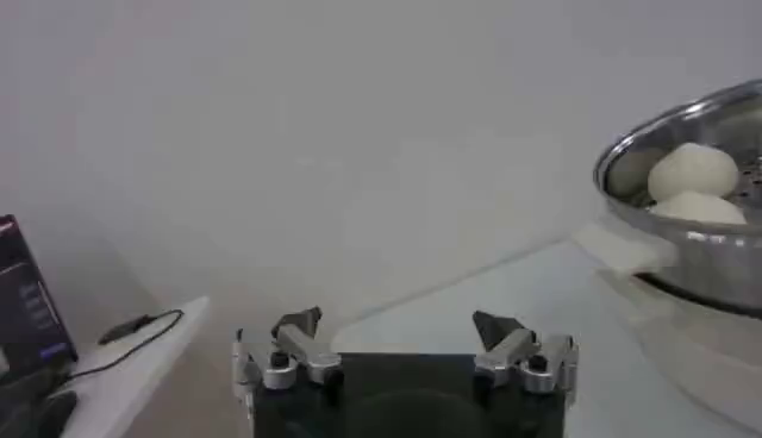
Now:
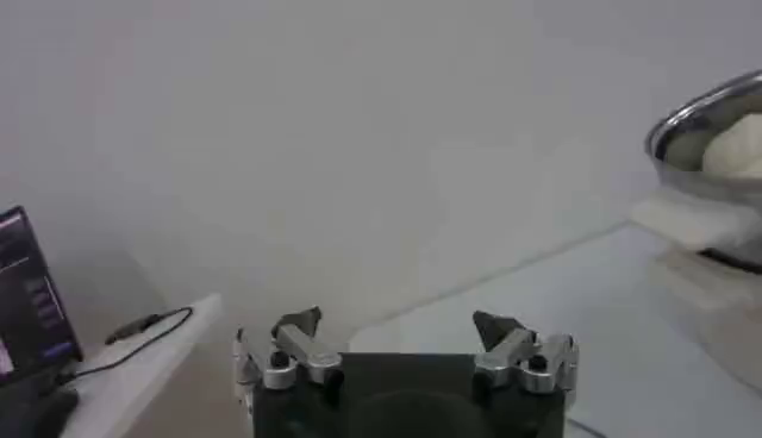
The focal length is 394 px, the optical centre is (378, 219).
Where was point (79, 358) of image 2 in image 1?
[74, 359]
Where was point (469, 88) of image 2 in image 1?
[446, 101]
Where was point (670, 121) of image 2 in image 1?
[616, 149]
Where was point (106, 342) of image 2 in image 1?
[100, 342]
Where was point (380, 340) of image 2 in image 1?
[362, 338]
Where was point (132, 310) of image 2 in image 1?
[124, 309]
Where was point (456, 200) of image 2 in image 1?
[434, 206]
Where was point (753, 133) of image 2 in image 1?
[688, 161]
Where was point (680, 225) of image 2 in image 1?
[614, 252]
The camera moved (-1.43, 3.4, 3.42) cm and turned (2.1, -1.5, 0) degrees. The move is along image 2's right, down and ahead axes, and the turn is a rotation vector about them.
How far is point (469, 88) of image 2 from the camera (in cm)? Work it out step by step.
Match in image 1: (446, 101)
Lens distortion: small
With the camera's turn undone = (446, 101) rotated by (-2.1, 1.5, 0) degrees = (456, 116)
Disparity in y = 116 - 88 = 28 px
Pixels from centre = 116 - 219 = -103 px
Depth = (focal length * move down - pixels from centre * move ahead) / disparity = (394 * 3.4 - (-103) * 3.42) / 28 = (1339.6 - (-352.26)) / 28 = 1691.86 / 28 = 60.4 cm
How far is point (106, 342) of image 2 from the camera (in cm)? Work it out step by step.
Match in image 1: (100, 342)
Lens distortion: small
With the camera's turn undone = (100, 342) rotated by (-2.1, 1.5, 0) degrees = (112, 356)
Disparity in y = 356 - 342 = 14 px
Pixels from centre = 356 - 219 = 137 px
Depth = (focal length * move down - pixels from centre * move ahead) / disparity = (394 * 3.4 - 137 * 3.42) / 14 = (1339.6 - 468.54) / 14 = 871.06 / 14 = 62.2 cm
